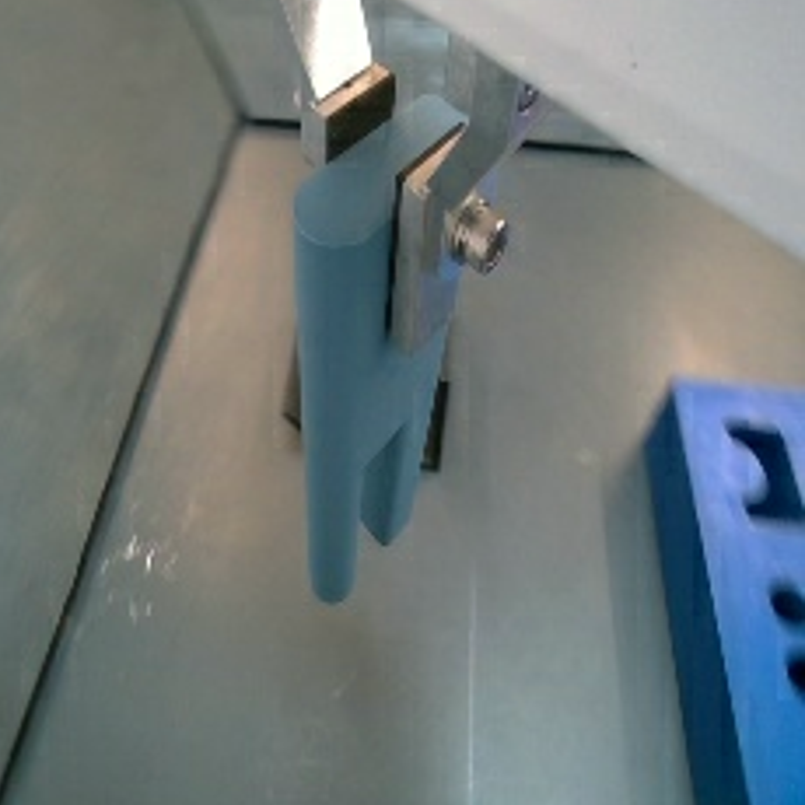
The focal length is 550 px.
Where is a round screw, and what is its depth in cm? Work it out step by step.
Position in the image: (481, 239)
Opposite edges: (456, 223), (503, 247)
Size in pixels = √((503 − 456)² + (247 − 223)²) = 53 px
Actual size ≈ 1.1 cm
Depth = focal length × actual size / size in pixels = 550 × 1.1 / 53 = 11.4 cm
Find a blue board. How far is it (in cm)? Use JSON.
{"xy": [726, 463], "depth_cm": 31.0}
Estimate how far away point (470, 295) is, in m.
0.448
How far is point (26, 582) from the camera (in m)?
0.324
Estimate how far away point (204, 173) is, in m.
0.518
